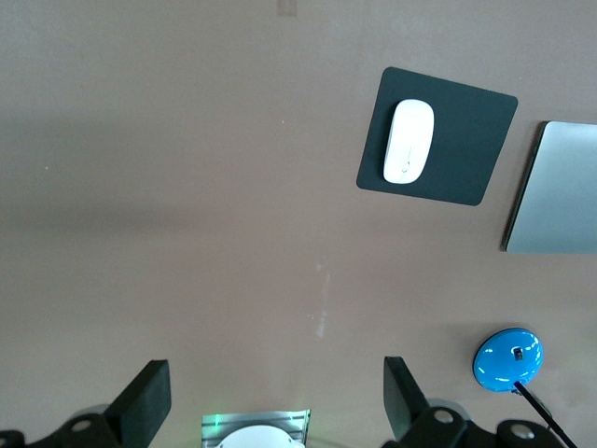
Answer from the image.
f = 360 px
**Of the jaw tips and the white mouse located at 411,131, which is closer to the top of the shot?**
The white mouse located at 411,131

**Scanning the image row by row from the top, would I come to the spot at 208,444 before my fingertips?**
No

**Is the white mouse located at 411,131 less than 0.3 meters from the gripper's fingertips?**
No

